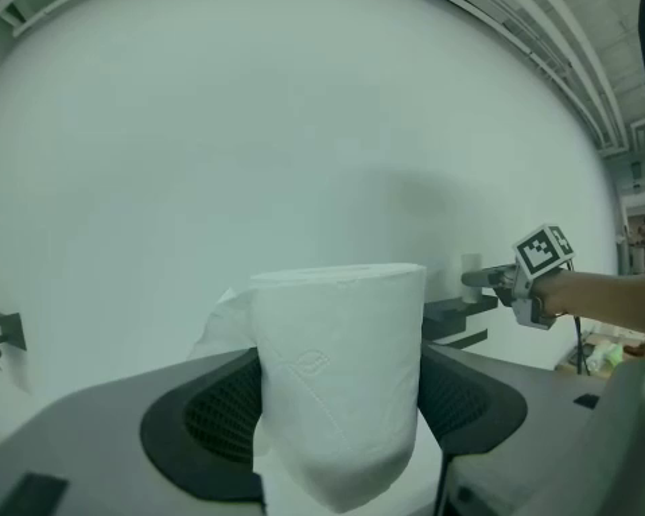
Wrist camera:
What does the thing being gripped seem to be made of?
Soft white paper
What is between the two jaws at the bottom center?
It is a white toilet paper roll.
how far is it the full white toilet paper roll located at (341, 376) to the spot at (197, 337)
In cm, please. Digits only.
35.4
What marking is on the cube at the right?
The cube has black and white square marker patterns on its faces.
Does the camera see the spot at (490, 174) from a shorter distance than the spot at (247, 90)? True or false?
false
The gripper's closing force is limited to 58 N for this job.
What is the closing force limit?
The closing force limit is 58 N.
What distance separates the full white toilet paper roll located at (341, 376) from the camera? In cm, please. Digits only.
6.2
